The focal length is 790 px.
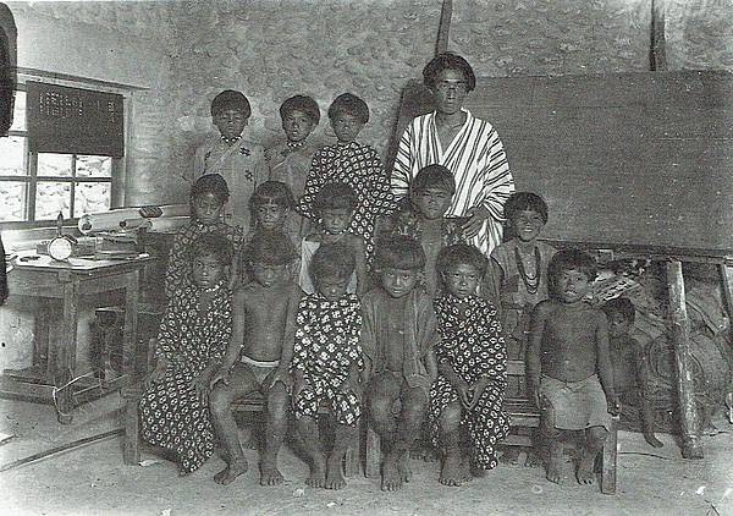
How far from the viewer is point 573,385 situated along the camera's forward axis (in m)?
3.59

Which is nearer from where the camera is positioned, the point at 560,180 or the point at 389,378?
the point at 389,378

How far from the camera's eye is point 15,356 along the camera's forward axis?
4887 mm

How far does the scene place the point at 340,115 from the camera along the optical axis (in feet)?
13.4

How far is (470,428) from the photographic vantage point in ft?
11.3

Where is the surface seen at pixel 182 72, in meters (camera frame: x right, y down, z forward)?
(-1.39, -1.40, 5.93)

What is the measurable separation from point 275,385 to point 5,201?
2.30 meters

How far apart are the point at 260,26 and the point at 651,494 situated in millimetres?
4078

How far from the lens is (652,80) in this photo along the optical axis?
476cm

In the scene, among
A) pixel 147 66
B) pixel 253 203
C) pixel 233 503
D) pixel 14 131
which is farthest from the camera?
pixel 147 66

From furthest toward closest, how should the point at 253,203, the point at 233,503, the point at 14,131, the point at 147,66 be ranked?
1. the point at 147,66
2. the point at 14,131
3. the point at 253,203
4. the point at 233,503

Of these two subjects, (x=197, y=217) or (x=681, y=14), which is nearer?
(x=197, y=217)

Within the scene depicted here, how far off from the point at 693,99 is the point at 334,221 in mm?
2416

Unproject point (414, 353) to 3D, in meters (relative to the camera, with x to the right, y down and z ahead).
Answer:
(0.22, 0.43, 3.52)

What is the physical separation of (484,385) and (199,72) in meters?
3.60

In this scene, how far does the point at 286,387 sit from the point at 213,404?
1.07 feet

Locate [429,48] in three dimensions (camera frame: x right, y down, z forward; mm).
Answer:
(425, -1416, 5305)

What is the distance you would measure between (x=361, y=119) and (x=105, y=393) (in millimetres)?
2192

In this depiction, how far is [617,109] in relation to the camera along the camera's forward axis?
479 centimetres

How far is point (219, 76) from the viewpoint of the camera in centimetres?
585

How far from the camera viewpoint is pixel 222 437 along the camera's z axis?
3441 mm

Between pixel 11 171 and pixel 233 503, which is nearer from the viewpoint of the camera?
pixel 233 503

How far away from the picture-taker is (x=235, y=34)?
579 centimetres
